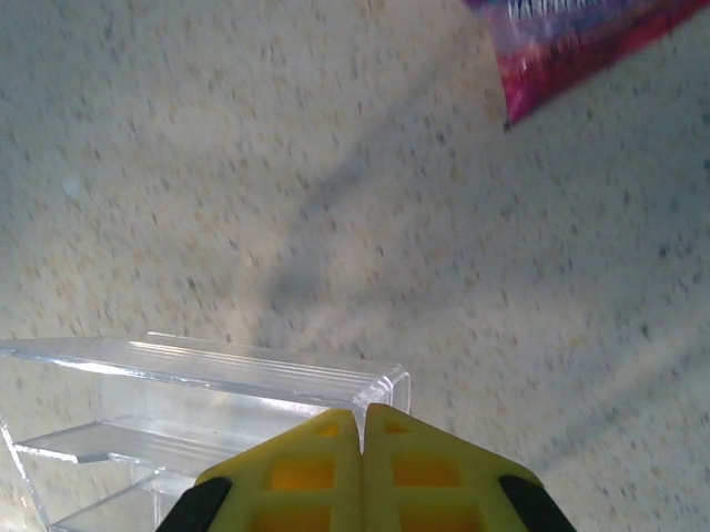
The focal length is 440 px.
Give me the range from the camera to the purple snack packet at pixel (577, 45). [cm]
14.0 centimeters
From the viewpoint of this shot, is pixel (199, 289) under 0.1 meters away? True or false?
false
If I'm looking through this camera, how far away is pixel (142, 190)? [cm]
19.2 centimeters
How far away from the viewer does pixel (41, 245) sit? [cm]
20.0 centimeters
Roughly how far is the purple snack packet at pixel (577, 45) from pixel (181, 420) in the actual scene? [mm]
202 millimeters
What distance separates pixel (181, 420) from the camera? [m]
0.179 meters
